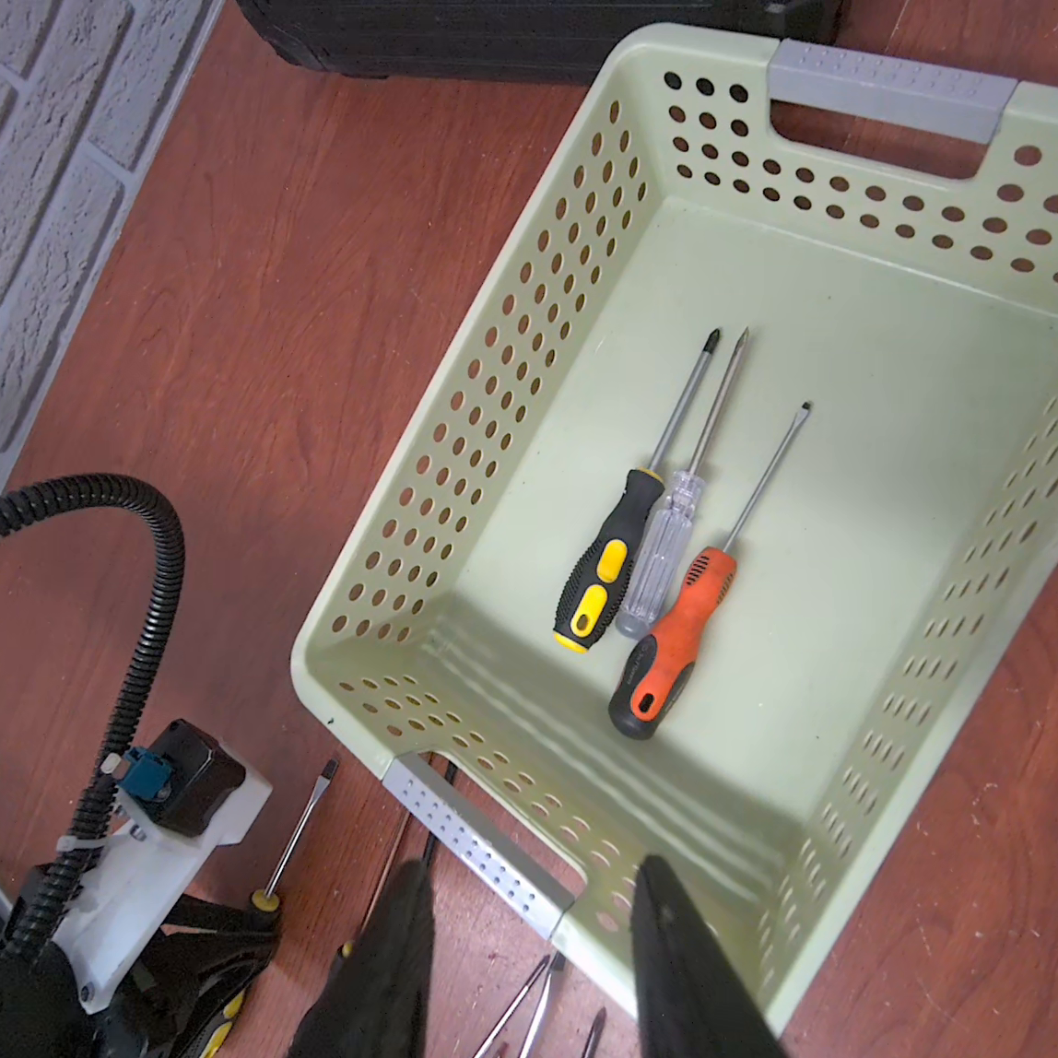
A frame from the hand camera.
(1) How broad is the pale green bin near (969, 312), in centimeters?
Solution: 21.6
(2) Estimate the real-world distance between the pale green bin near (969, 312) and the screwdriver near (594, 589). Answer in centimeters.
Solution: 19.5
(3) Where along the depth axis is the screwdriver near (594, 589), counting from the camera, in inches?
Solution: 11.0
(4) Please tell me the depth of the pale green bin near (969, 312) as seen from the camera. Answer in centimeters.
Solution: 26.5
